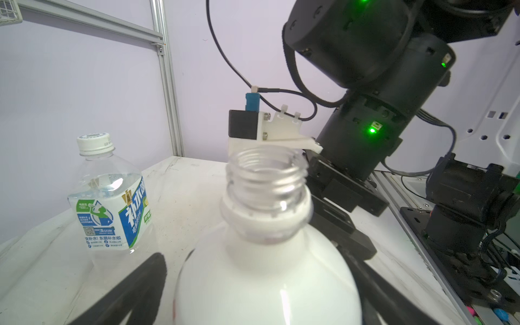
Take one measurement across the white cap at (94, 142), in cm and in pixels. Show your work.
Real size: about 2.3 cm
Opposite edges: (93, 133), (97, 154)
Size in pixels = sqrt((97 - 93)^2 + (154 - 133)^2) = 21 px
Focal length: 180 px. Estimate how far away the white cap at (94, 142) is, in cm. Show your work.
Depth = focal length * real size / size in pixels = 180 * 2.3 / 21 = 19.7 cm
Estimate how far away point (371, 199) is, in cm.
13.6
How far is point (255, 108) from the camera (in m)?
0.18
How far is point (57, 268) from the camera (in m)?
0.28
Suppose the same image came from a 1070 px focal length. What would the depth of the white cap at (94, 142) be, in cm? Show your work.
Depth = focal length * real size / size in pixels = 1070 * 2.3 / 21 = 117.2 cm
